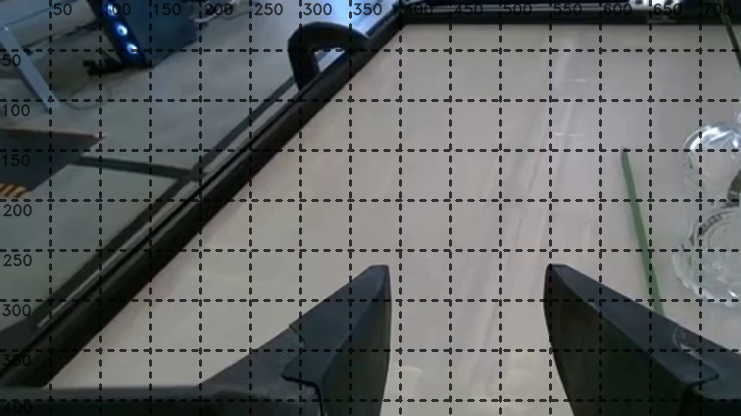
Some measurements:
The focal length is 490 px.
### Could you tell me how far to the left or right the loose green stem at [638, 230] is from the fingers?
Right by 13.1 cm.

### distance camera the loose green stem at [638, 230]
32.0 cm.

